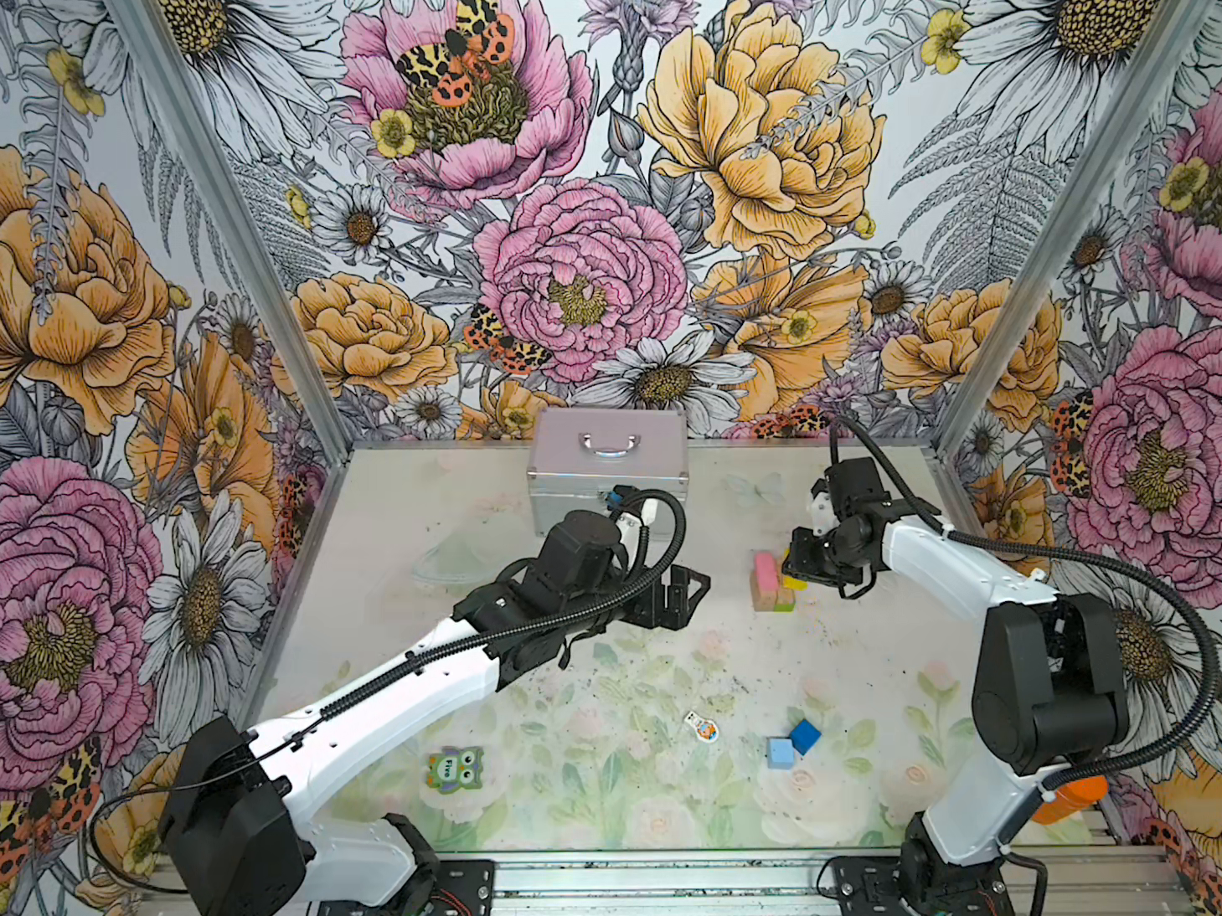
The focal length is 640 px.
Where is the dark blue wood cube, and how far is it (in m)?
(804, 736), 0.861 m
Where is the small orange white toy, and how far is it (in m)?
(707, 729), 0.869 m
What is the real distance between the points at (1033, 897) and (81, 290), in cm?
121.4
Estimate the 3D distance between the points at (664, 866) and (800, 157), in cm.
95.2
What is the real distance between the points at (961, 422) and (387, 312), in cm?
106.2
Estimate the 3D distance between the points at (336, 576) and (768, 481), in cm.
77.9
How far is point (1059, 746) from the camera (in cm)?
49.2
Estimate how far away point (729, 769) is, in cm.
85.1
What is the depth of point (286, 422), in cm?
109.2
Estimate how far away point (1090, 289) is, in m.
0.90
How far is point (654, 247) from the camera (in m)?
0.98
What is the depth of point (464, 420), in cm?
123.9
